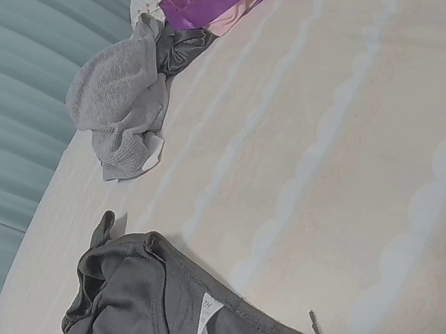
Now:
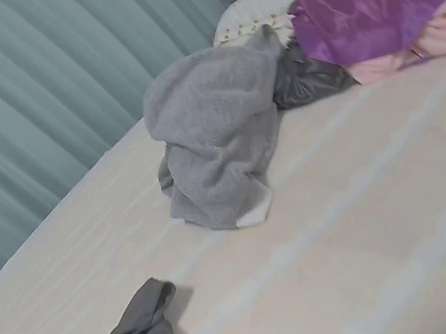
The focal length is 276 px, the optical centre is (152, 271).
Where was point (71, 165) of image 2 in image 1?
[40, 171]
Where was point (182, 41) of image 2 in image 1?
[106, 30]
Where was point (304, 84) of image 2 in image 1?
[178, 51]
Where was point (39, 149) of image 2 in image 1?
[6, 166]
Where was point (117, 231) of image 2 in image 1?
[80, 208]
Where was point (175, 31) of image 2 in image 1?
[97, 23]
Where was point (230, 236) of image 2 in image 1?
[141, 178]
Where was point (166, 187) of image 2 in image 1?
[100, 161]
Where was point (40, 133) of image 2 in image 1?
[4, 151]
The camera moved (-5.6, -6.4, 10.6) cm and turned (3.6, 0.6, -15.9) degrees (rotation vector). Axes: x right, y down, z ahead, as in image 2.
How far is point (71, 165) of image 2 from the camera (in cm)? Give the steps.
Same point in image 1: (40, 171)
Lens distortion: too large to triangulate
Estimated depth ≈ 138.1 cm
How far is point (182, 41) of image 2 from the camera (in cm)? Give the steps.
Same point in image 1: (106, 30)
Lens distortion: too large to triangulate
Estimated depth ≈ 111.2 cm
